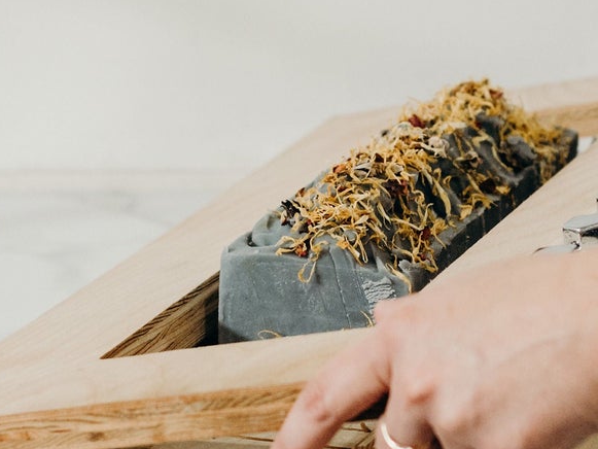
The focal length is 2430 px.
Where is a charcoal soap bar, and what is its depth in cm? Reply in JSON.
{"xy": [372, 279], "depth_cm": 105.6}
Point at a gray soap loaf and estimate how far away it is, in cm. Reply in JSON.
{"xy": [386, 214], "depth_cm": 109.6}
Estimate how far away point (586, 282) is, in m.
0.90
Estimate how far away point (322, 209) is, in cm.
108.8
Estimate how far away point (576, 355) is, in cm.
89.2
